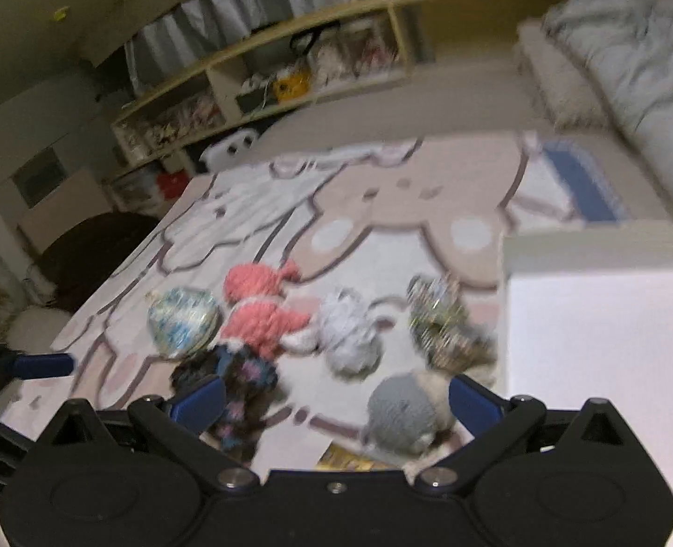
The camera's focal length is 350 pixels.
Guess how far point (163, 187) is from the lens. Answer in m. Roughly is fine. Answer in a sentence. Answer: It's 1.6 meters away.
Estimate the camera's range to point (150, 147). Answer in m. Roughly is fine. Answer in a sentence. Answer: It's about 1.5 meters away.
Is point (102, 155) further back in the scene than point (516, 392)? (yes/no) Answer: yes
